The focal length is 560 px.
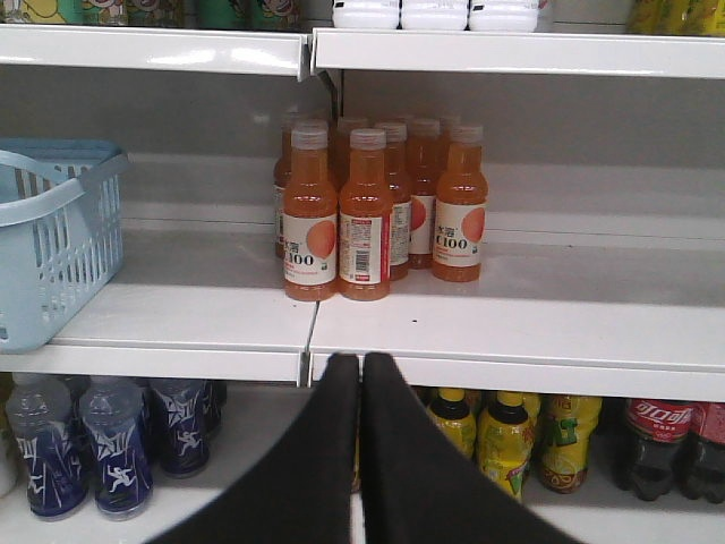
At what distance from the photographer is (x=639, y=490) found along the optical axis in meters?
0.77

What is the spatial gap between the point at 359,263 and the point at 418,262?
134 millimetres

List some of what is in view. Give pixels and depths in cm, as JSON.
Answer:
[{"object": "orange bottles", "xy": [368, 215], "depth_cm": 62.7}, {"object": "coke", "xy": [660, 444], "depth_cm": 73.6}, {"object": "yellow-green bottles", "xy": [510, 436], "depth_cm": 66.1}]

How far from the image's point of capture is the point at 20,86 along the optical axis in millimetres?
814

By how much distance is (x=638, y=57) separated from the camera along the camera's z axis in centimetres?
43.6

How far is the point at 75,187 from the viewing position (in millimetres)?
546

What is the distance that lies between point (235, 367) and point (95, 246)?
0.22 meters

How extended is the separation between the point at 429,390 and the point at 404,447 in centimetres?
63.8

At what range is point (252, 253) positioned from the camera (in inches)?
31.33

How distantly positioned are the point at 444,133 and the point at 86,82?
1.689ft

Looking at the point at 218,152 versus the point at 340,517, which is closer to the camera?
the point at 340,517

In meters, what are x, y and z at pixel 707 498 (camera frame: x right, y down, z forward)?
(0.475, 0.333, 0.769)

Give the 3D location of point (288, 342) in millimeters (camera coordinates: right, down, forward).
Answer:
(-73, 91, 575)

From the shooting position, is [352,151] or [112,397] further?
[112,397]

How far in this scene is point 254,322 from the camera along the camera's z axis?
613mm

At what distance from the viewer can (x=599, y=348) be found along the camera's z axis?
0.58 meters

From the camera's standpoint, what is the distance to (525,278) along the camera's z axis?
74.1cm

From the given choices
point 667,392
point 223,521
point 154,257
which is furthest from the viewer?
point 154,257
